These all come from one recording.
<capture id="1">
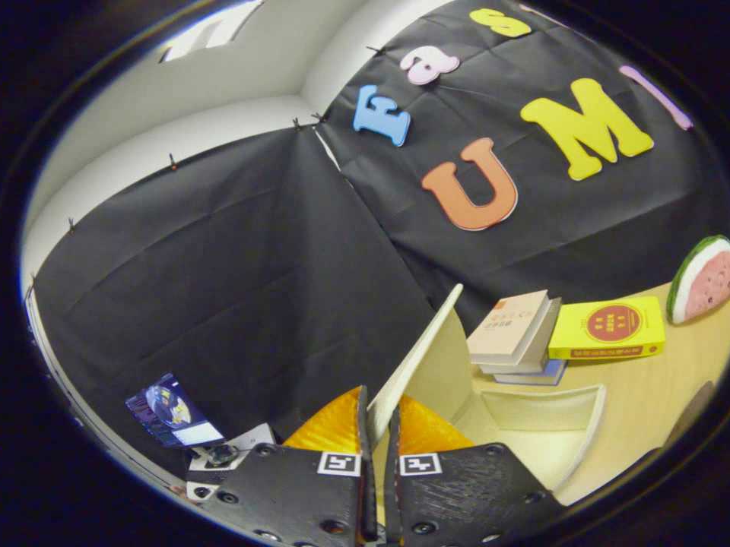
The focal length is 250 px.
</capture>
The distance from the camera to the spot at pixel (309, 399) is 87 centimetres.
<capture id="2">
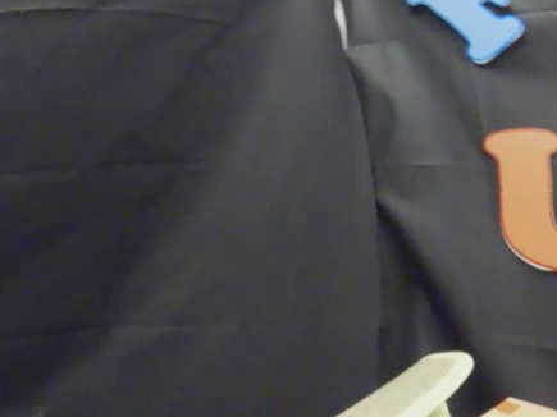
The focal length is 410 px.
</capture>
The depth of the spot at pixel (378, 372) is 94 centimetres.
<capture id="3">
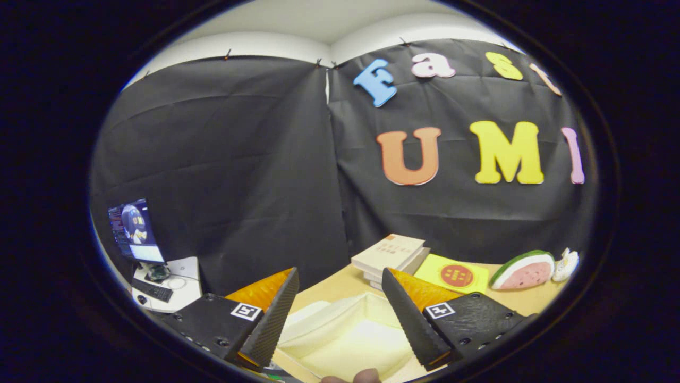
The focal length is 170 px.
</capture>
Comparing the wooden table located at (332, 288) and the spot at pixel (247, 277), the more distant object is the spot at pixel (247, 277).
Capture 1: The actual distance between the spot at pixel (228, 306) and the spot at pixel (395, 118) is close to 109 centimetres.
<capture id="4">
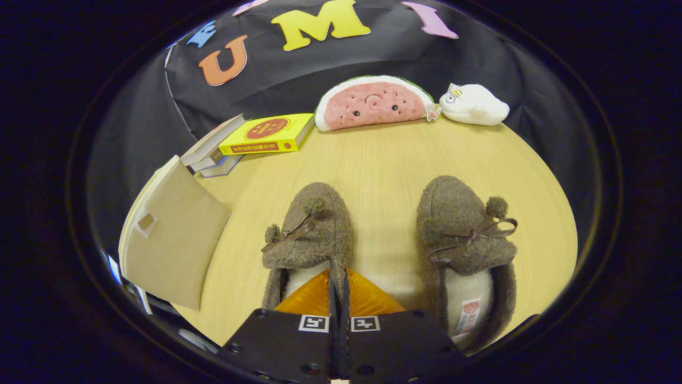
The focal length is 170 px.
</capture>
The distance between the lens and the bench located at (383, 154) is 30 centimetres.
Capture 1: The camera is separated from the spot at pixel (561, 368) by 35 centimetres.
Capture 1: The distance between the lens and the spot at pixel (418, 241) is 101 centimetres.
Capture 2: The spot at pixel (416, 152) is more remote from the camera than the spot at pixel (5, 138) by 30 centimetres.
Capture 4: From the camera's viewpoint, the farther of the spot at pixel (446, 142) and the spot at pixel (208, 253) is the spot at pixel (446, 142).
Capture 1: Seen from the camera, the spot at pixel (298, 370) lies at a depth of 89 centimetres.
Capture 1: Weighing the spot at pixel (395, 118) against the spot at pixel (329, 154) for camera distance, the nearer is the spot at pixel (395, 118).
